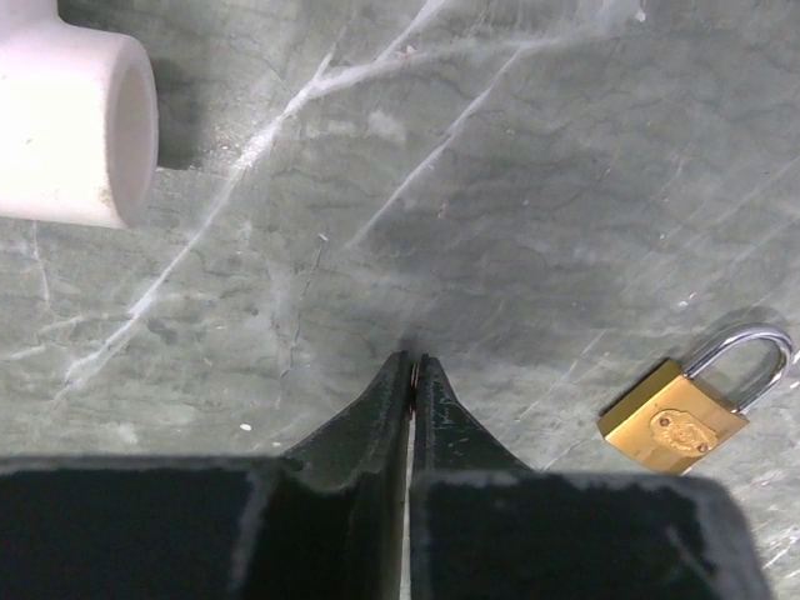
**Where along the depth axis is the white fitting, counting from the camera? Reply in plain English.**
It's 7.8 centimetres away.

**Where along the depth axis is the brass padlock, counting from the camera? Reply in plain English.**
It's 16.1 centimetres away.

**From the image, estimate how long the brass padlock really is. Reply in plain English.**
It measures roughly 5.8 centimetres.

